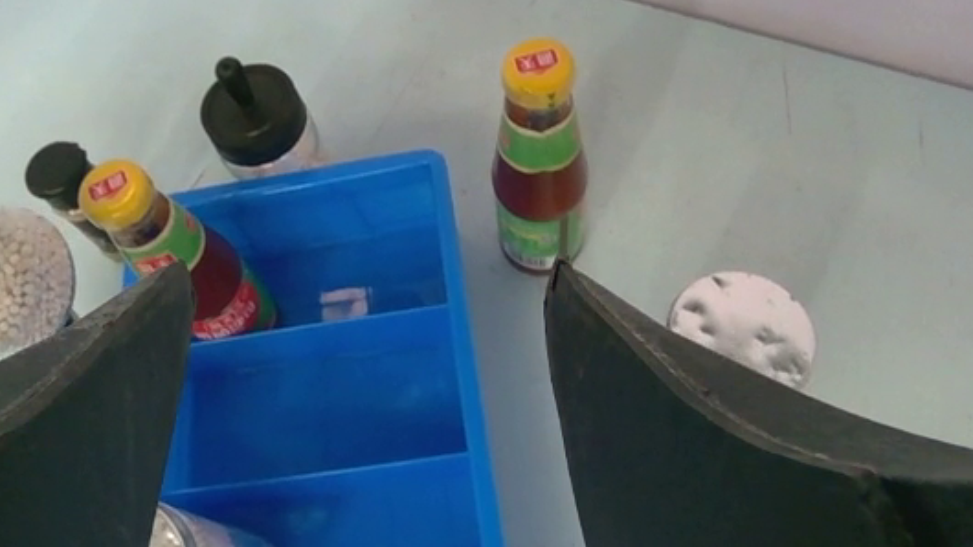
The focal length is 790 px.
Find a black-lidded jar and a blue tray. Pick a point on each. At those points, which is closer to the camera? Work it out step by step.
Black-lidded jar: at (256, 120), depth ≈ 47.5 cm
Blue tray: at (358, 472), depth ≈ 41.6 cm
Comparison: 41.6 < 47.5
Closer to the camera: blue tray
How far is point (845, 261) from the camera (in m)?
0.477
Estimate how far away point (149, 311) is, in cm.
12.0
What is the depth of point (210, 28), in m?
0.670
